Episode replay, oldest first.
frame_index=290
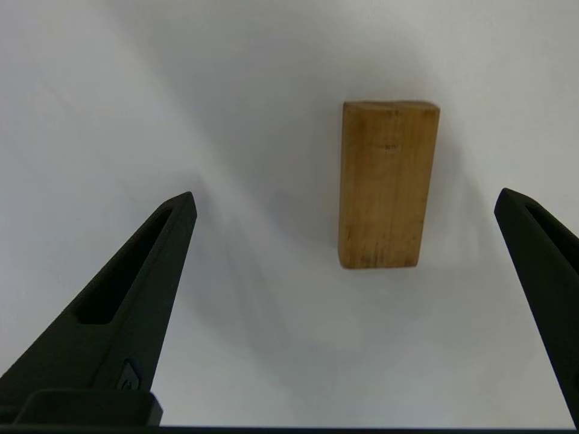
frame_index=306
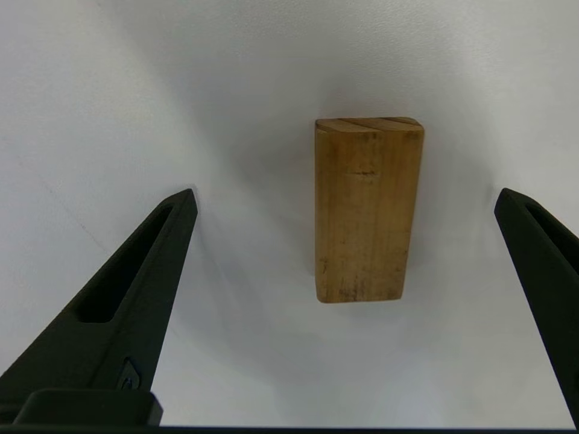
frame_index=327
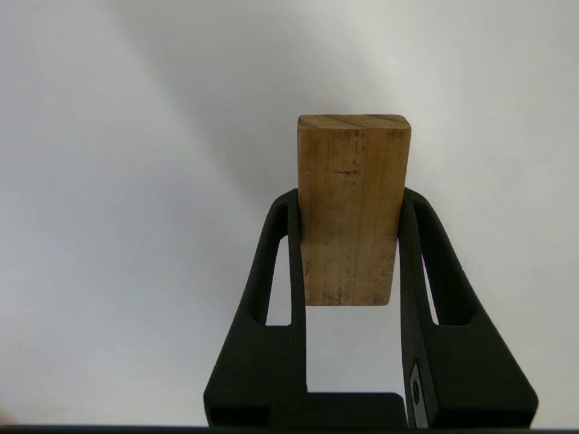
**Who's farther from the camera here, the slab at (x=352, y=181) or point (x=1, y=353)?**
point (x=1, y=353)

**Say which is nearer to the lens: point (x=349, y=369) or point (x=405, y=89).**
point (x=405, y=89)

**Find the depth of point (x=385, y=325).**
259 mm

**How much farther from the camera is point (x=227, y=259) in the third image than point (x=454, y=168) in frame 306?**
81 mm

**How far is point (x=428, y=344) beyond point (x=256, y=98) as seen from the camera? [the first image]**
52 mm

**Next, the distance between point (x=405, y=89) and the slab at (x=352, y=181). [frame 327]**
108 mm

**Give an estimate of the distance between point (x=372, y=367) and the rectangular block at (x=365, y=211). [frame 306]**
110 mm

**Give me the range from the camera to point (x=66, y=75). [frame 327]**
199 mm

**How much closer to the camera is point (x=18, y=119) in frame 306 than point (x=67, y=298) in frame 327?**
101 mm

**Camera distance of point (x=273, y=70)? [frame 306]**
139 mm

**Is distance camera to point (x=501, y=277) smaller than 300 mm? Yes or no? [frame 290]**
yes

